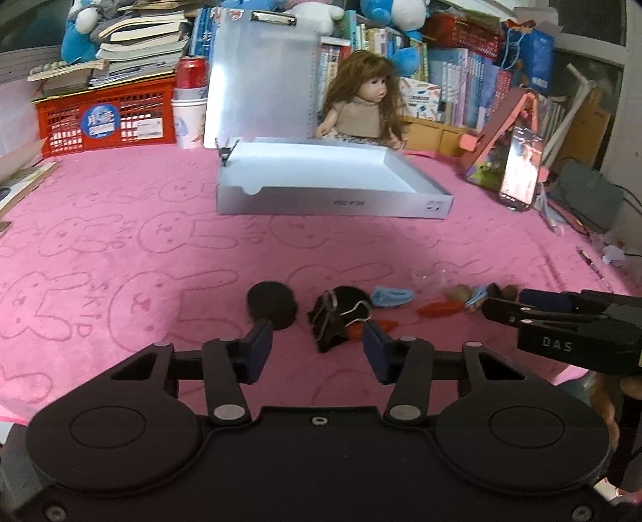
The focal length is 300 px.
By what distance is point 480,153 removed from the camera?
538mm

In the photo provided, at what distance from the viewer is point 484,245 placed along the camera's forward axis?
1.152 ft

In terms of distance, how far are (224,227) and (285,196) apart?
0.073 m

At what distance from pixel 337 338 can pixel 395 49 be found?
0.727 metres

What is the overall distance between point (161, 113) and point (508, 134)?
2.361 feet

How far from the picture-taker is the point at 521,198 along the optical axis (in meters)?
0.483

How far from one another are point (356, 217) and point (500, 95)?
725mm

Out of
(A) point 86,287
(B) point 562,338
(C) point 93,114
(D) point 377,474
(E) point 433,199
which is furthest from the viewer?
(C) point 93,114

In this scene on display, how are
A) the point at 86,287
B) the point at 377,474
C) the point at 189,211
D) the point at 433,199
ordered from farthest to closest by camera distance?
the point at 433,199 > the point at 189,211 > the point at 86,287 > the point at 377,474

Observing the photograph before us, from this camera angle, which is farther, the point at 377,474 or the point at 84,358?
the point at 84,358

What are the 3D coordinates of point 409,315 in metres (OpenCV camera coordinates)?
(0.072, 0.050, 0.228)

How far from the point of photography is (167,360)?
0.078 m

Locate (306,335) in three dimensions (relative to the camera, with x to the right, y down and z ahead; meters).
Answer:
(-0.009, 0.057, 0.201)

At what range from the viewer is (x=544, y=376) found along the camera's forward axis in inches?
7.29

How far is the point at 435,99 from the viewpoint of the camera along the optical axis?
64.6cm

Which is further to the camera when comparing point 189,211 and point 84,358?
point 189,211

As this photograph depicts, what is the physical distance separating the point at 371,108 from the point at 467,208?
28.4 cm

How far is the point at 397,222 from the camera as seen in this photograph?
357 mm

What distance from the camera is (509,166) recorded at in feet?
1.583

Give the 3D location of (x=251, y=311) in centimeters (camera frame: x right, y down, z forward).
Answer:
(-4.5, 3.9, 19.6)

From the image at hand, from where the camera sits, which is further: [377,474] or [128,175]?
[128,175]

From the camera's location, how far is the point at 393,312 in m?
0.228

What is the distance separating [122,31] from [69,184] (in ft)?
1.116
